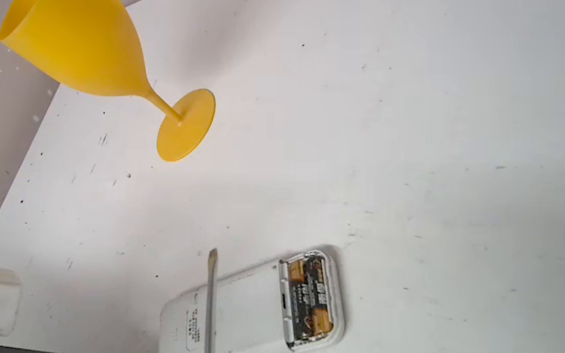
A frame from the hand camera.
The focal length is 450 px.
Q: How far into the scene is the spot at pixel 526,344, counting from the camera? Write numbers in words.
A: Two hundred two millimetres.
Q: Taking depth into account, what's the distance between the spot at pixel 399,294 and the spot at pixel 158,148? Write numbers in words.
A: Two hundred seventy-nine millimetres.
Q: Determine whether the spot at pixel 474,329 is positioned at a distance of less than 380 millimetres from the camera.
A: Yes.
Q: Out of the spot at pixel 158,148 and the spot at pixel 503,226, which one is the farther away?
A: The spot at pixel 158,148.
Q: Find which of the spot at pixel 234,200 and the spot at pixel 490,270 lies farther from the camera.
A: The spot at pixel 234,200.
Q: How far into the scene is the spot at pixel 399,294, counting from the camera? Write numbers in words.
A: Two hundred forty-one millimetres.
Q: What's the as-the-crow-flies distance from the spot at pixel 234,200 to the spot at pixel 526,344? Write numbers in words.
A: Two hundred three millimetres.
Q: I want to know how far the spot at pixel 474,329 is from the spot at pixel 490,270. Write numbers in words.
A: Twenty-eight millimetres.
